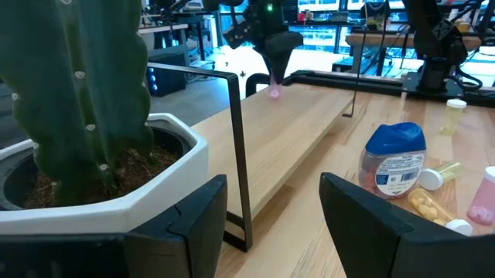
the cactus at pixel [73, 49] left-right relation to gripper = left
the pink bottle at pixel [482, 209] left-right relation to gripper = right
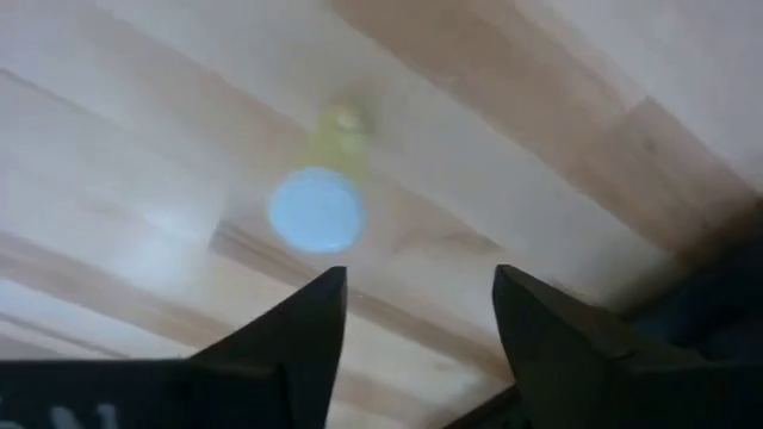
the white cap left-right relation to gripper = left
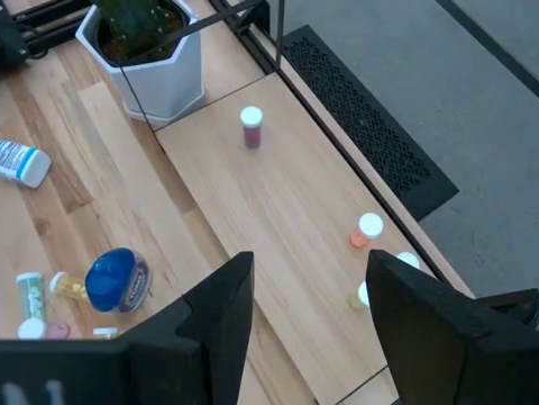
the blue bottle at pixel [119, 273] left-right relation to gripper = left
